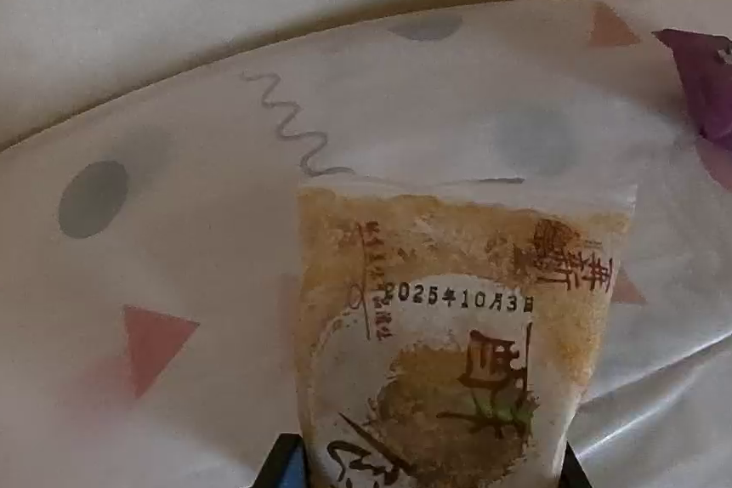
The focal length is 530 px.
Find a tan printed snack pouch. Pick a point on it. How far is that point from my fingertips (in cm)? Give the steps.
Where the fingertips would meet: at (416, 439), depth ≈ 13.1 cm
Tan printed snack pouch: at (451, 321), depth ≈ 9.6 cm
Forward = object depth - fingertip depth = 9.6 - 13.1 = -3.5 cm
Right of the fingertips ≈ 0.6 cm
Down from the fingertips ≈ -3.1 cm
Straight-line distance = √(forward² + right² + down²) = √((-3.5)² + 0.6² + (-3.1)²) = 4.7 cm
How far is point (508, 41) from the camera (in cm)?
21.4
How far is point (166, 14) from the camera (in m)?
0.199
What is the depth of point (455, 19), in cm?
22.2
